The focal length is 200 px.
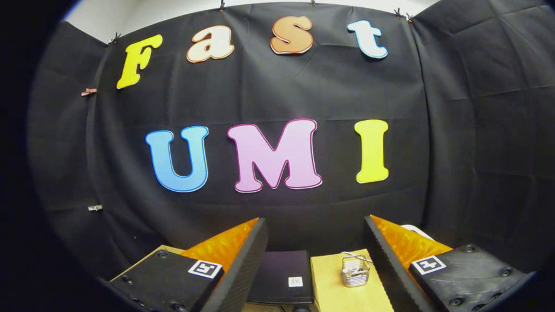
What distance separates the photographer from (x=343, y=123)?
29.35 inches

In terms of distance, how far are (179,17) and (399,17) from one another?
4.258ft

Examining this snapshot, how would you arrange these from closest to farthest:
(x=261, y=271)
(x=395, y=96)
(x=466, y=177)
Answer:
(x=261, y=271) → (x=466, y=177) → (x=395, y=96)

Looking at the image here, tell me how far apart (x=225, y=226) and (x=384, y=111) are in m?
0.893

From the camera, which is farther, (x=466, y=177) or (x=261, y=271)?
(x=466, y=177)

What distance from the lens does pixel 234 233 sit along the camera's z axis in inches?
4.92

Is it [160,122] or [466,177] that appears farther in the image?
[160,122]

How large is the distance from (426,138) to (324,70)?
60.4 centimetres

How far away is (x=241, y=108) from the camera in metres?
0.761

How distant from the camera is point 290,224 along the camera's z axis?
77.2cm

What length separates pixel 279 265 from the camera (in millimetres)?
411

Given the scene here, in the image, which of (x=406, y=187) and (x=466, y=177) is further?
(x=406, y=187)

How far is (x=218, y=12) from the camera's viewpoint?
740mm

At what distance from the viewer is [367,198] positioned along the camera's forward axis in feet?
2.476

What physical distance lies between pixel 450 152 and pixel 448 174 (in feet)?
0.371

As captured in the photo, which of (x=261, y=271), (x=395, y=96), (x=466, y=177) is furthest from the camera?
(x=395, y=96)

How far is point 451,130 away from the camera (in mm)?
611

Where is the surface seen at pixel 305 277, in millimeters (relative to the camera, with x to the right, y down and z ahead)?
(45, 305, 350)

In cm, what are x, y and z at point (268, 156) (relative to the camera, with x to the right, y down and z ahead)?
(-3.5, 0.3, 75.9)

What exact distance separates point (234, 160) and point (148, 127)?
0.463m

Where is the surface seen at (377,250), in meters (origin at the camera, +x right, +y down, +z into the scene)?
(0.057, 0.068, 0.097)

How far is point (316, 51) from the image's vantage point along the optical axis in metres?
0.744

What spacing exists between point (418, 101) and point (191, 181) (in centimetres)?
111.1
